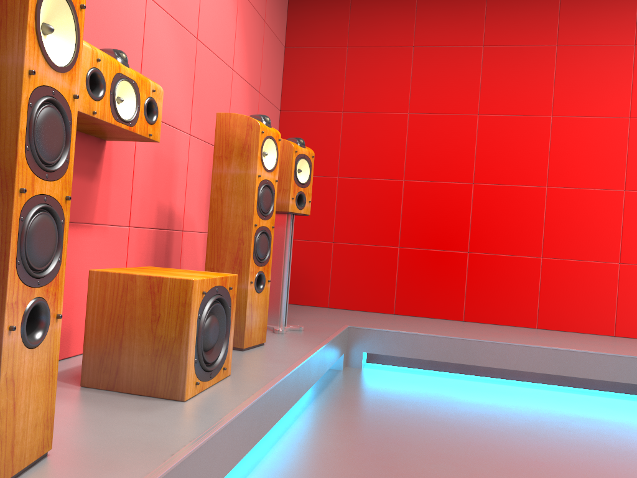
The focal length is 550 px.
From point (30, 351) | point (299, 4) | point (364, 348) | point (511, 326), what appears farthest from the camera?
point (299, 4)

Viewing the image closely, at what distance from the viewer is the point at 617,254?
377 cm

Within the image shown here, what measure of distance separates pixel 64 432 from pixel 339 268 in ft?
9.81

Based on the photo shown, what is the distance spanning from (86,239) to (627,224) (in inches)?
135

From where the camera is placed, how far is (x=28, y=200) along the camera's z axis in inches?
40.3

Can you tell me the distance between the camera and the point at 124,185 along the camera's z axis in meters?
2.31

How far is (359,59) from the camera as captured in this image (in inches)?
165

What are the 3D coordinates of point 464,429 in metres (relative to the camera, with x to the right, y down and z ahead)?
(0.62, 0.81, 2.34)

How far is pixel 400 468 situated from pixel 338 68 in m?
3.15

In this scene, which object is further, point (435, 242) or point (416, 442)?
point (435, 242)

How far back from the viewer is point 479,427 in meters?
2.38

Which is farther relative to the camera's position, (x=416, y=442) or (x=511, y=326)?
(x=511, y=326)

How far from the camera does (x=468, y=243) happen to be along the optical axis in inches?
157

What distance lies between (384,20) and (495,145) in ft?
4.13

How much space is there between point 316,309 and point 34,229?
314 centimetres

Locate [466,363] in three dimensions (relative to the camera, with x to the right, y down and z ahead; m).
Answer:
(0.86, 0.72, 3.20)

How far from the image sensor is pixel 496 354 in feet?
10.4

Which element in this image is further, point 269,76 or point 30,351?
point 269,76

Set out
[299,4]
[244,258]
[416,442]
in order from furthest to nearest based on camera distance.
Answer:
1. [299,4]
2. [244,258]
3. [416,442]

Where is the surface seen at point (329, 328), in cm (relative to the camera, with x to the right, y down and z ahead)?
(6, 52, 319)

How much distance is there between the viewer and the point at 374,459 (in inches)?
76.1

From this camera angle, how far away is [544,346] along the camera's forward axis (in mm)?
3114

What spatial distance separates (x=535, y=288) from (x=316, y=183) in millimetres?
1762
